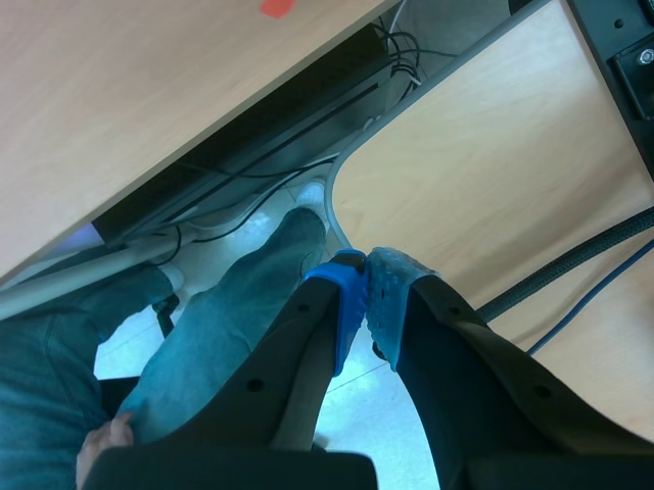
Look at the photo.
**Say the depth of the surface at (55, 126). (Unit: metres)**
0.384 metres

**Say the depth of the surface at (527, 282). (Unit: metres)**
0.328 metres

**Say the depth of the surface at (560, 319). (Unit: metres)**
0.357 metres

